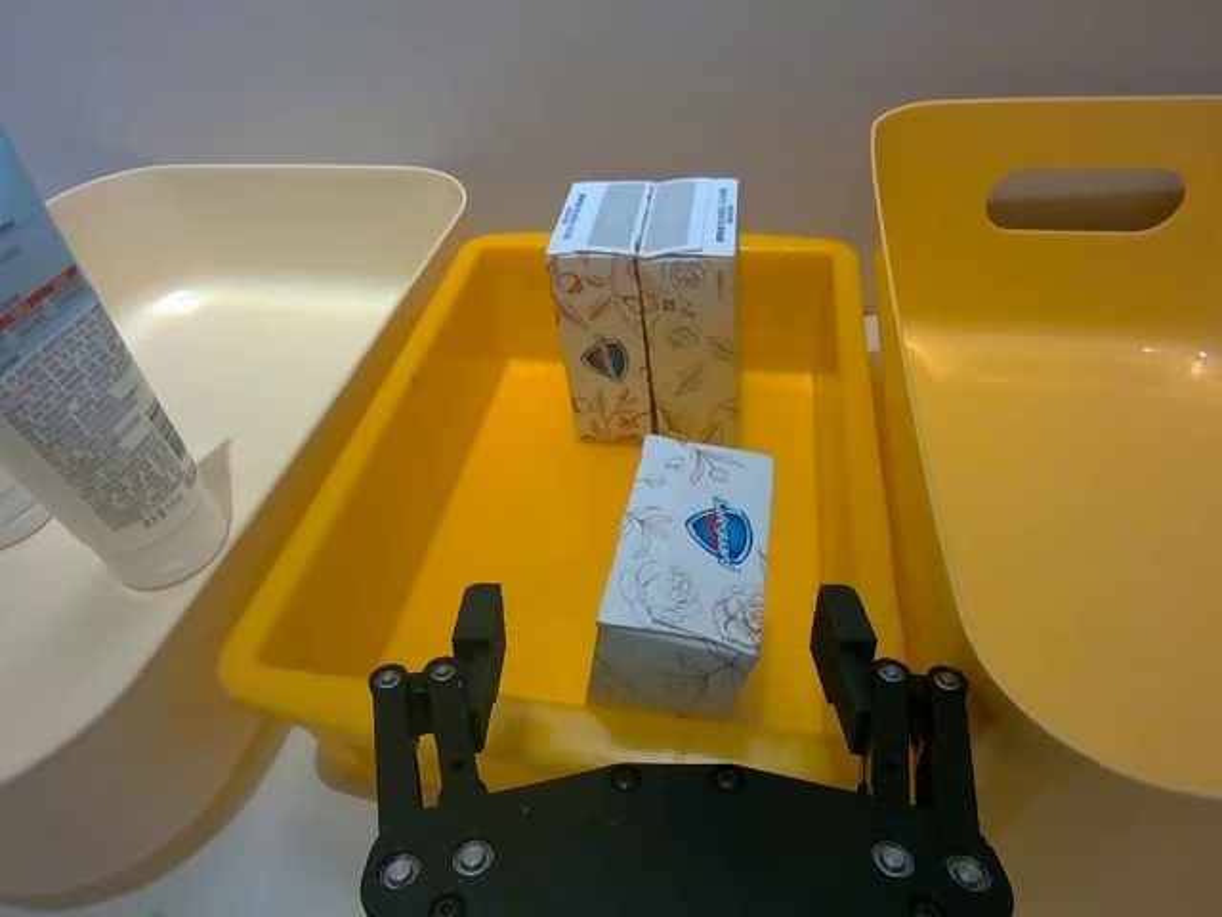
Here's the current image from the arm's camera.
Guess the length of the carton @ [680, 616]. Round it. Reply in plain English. 7 cm.
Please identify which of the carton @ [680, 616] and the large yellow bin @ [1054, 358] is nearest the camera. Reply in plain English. It looks like the carton is nearer.
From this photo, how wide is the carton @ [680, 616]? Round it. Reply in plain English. Roughly 3 cm.
